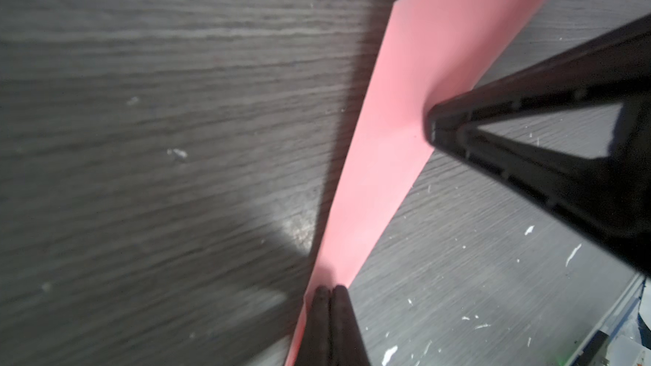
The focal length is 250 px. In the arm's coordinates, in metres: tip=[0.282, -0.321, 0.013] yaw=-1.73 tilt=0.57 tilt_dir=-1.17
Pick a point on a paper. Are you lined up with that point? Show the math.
Paper: pixel (397, 132)
Spot straight below the gripper: (320, 297)
Error right in the image ≈ 0.033 m
Error up in the image ≈ 0.060 m
Image right, in the arm's axes = (cos(yaw), sin(yaw)) = (cos(-1.73), sin(-1.73)) = (-0.159, -0.987)
Image up, in the arm's axes = (-sin(yaw), cos(yaw)) = (0.987, -0.159)
Move = error right × image right + error up × image up = 0.033 × (-0.159, -0.987) + 0.060 × (0.987, -0.159) = (0.054, -0.042) m
Goal = tip + move = (0.282, -0.321) + (0.054, -0.042) = (0.336, -0.363) m
Length of the move = √(0.054² + (-0.042)²) = 0.068 m
Lined up (within 0.02 m)? 0.068 ≥ 0.02, so no
